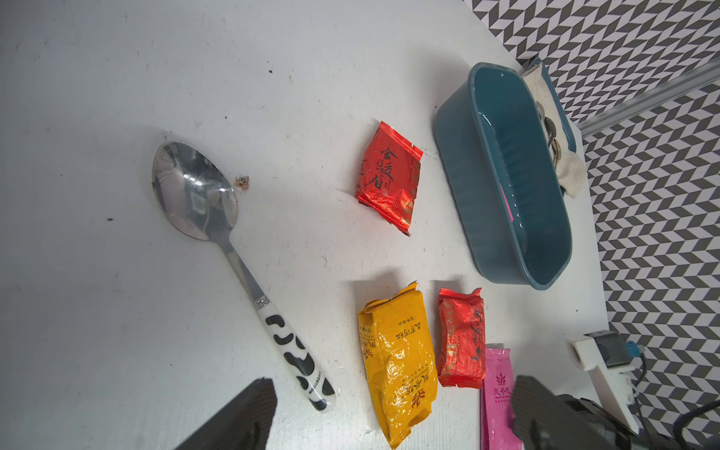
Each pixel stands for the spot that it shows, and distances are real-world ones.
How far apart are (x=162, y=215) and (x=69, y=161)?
1.72 inches

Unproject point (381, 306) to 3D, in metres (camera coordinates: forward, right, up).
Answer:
(0.199, 0.010, -0.056)

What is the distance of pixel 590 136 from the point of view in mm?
745

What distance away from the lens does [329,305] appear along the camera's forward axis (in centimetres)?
19.4

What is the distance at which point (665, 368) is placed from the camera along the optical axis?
57.1 centimetres

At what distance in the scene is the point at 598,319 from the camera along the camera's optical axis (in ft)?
1.865

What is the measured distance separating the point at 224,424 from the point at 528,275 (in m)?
0.279

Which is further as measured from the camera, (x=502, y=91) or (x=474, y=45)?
(x=474, y=45)

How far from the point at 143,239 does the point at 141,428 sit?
88 millimetres

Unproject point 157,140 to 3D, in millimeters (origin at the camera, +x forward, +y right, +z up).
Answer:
(147, -123, 49)

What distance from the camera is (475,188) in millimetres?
282

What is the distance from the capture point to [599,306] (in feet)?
1.939

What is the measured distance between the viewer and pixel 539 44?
519mm

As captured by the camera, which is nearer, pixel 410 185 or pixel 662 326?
pixel 410 185

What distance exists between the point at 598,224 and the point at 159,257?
3.098 ft

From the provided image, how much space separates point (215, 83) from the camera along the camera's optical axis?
6.77 inches

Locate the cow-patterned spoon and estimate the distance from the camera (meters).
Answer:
(195,188), 0.139 meters

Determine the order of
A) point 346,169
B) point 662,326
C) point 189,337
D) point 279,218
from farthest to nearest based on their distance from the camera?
point 662,326 > point 346,169 > point 279,218 > point 189,337
